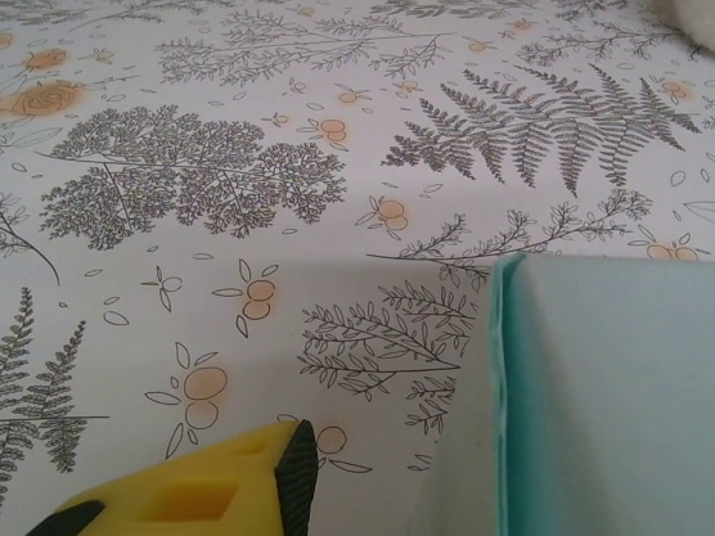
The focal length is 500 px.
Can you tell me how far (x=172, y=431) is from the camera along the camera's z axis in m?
0.147

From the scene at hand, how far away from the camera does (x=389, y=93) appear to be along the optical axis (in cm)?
25.2

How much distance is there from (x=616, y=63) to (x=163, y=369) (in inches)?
10.90

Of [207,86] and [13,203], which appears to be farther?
[207,86]

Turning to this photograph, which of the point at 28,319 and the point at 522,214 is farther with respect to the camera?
the point at 522,214

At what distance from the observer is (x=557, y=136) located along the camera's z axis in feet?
0.757

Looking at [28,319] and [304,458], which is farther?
[28,319]

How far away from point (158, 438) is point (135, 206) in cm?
9.9

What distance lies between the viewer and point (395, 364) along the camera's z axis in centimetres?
16.0

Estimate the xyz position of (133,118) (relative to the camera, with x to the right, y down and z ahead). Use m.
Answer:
(-0.106, -0.071, 0.239)

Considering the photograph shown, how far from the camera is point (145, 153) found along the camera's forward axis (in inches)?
8.78

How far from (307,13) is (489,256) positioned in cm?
20.8

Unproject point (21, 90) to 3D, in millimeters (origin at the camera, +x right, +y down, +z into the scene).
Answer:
(-168, -89, 253)

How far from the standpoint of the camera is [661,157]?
0.222 meters

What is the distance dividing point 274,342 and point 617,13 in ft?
1.004

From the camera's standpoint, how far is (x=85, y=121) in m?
0.237

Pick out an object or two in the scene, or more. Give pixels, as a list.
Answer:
- teal wall [630,414]

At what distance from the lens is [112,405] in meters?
0.152
